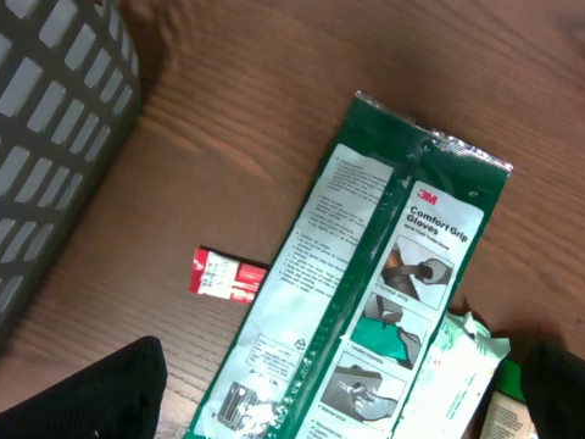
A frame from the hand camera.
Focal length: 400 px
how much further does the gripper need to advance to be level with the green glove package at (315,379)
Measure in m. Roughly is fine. Approximately 0.13 m.
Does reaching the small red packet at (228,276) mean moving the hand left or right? Left.
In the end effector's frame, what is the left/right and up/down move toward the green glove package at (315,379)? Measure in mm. Left by 18 mm; down by 155 mm.
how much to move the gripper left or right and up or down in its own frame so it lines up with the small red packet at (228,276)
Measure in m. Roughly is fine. Left by 0.09 m; down by 0.10 m.
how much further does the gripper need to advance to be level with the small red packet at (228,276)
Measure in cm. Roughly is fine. Approximately 18 cm.
